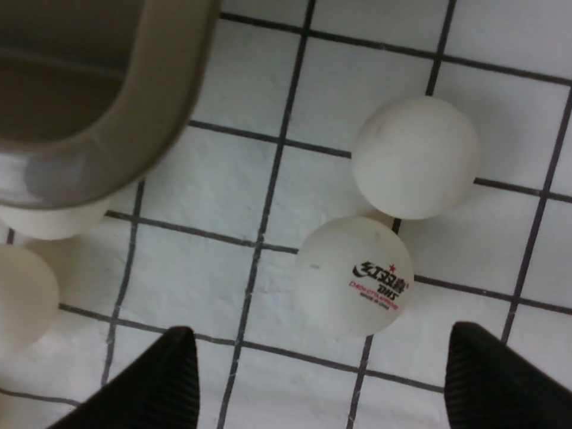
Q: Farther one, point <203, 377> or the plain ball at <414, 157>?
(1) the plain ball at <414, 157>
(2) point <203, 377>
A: (2)
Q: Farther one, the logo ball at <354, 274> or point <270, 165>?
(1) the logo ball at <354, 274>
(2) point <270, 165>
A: (2)
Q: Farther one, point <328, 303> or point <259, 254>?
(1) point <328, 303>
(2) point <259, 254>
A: (2)
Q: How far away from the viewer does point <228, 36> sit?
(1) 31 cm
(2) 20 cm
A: (2)
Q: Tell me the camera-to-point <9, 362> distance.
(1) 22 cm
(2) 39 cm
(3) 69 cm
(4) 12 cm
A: (1)
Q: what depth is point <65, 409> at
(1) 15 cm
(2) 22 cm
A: (2)
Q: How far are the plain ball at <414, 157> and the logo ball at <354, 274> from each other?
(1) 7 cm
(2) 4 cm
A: (2)
